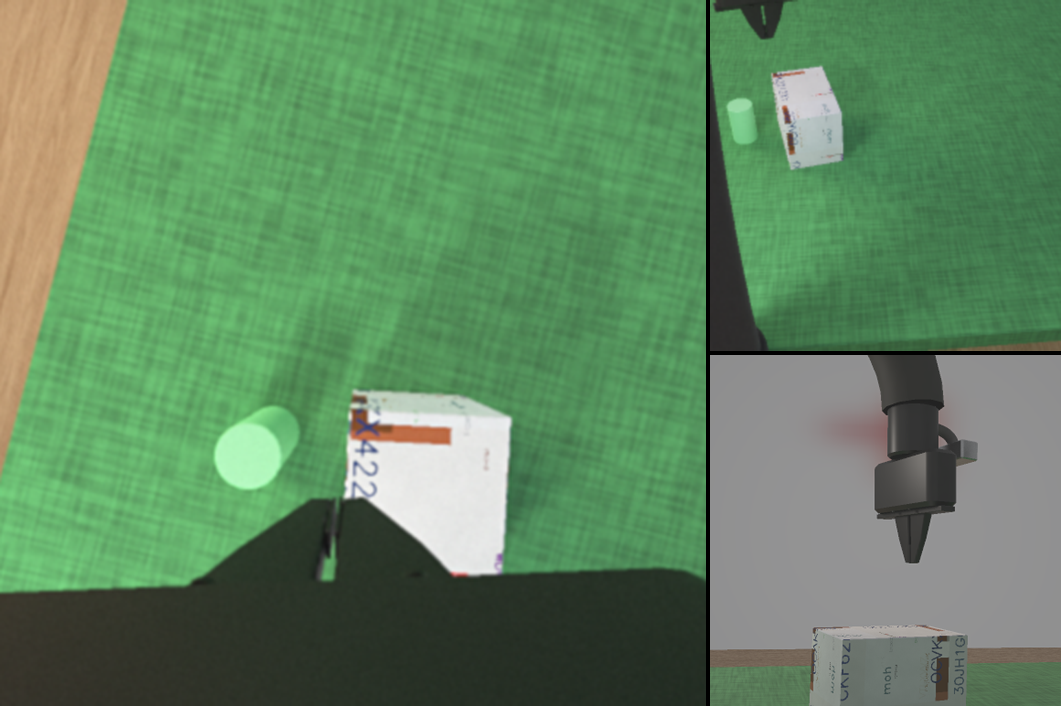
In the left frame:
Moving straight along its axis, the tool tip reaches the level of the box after 7.3cm.
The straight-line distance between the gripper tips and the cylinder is 11.6cm.
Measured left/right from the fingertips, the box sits 4.6cm to the right.
